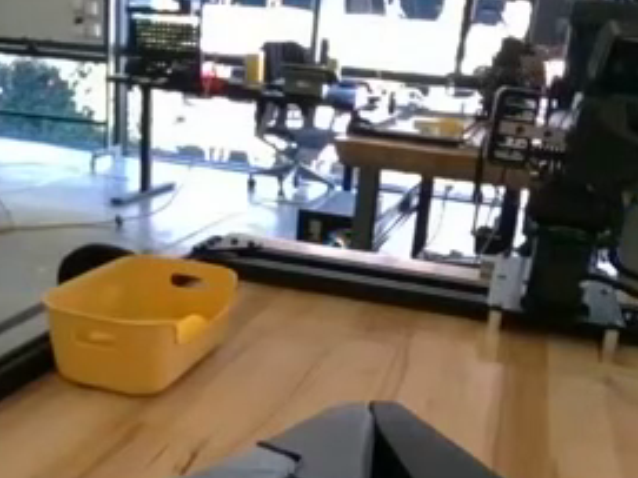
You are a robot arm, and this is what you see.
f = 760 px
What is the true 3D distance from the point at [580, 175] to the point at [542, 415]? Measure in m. Approx. 0.178 meters.
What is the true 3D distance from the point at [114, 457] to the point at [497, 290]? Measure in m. Approx. 0.442 meters.
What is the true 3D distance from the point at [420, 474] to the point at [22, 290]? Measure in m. Approx. 3.276 meters.
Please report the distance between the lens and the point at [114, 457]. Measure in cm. Approx. 44.2 centimeters.
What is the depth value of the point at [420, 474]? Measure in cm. Approx. 7.9 centimeters.
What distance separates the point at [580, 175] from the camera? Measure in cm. Approx. 57.3 centimeters.
